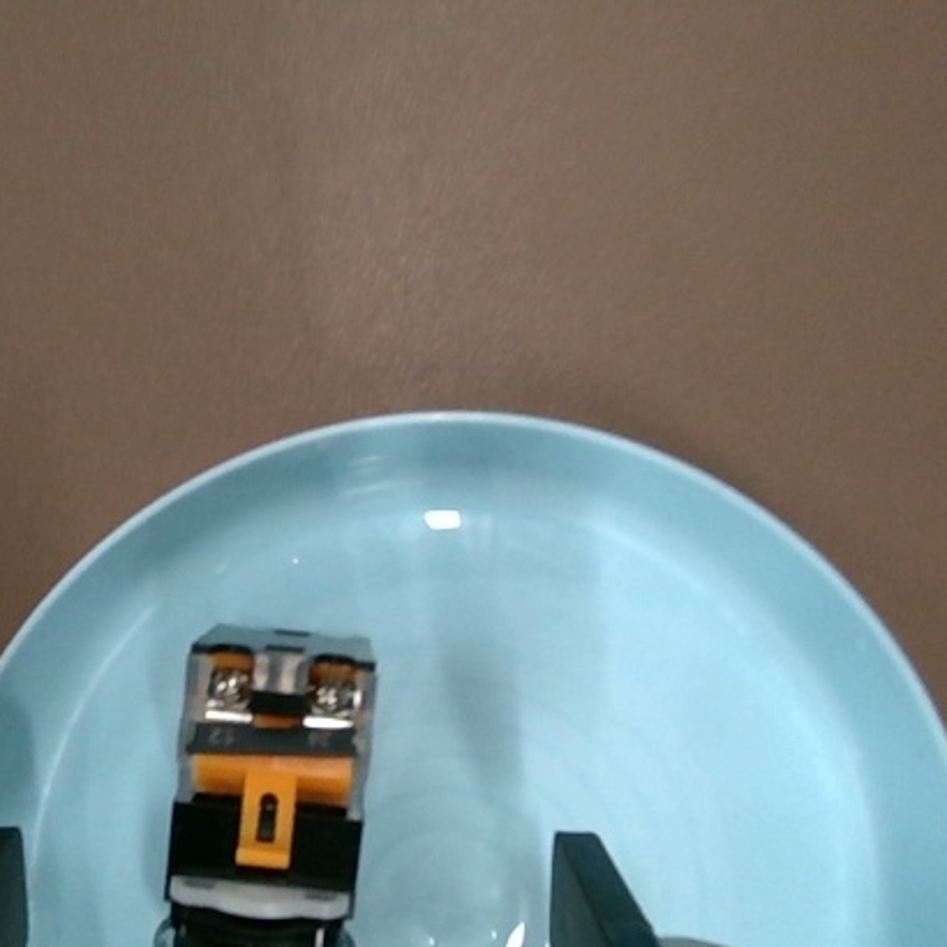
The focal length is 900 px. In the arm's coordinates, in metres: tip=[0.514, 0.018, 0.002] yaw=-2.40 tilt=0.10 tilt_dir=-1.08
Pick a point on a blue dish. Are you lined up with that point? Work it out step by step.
Blue dish: at (710, 673)
Going straight down, the gripper lands at: (288, 881)
Error right in the picture ≈ 0.080 m
Error up in the picture ≈ 0.037 m
Picture right, in the arm's axes = (cos(yaw), sin(yaw)) = (cos(-2.40), sin(-2.40)) = (-0.737, -0.675)
Picture up, in the arm's axes = (-sin(yaw), cos(yaw)) = (0.675, -0.737)
Move = error right × picture right + error up × picture up = 0.080 × (-0.737, -0.675) + 0.037 × (0.675, -0.737) = (-0.034, -0.081) m
New position = tip + move = (0.514, 0.018) + (-0.034, -0.081) = (0.480, -0.063) m
Length of the move = √((-0.034)² + (-0.081)²) = 0.088 m
Lined up (within 0.02 m)? 0.088 ≥ 0.02, so no
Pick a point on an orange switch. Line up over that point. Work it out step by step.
Orange switch: at (269, 834)
Going straight down, the gripper lands at: (288, 881)
Error right in the picture ≈ -0.002 m
Error up in the picture ≈ 0.017 m
Picture right, in the arm's axes = (cos(yaw), sin(yaw)) = (cos(-2.40), sin(-2.40)) = (-0.737, -0.675)
Picture up, in the arm's axes = (-sin(yaw), cos(yaw)) = (0.675, -0.737)
Move = error right × picture right + error up × picture up = -0.002 × (-0.737, -0.675) + 0.017 × (0.675, -0.737) = (0.013, -0.011) m
New position = tip + move = (0.514, 0.018) + (0.013, -0.011) = (0.527, 0.007) m
Length of the move = √(0.013² + (-0.011)²) = 0.017 m
Lined up before moving (within 0.02 m)? 0.017 < 0.02, so yes
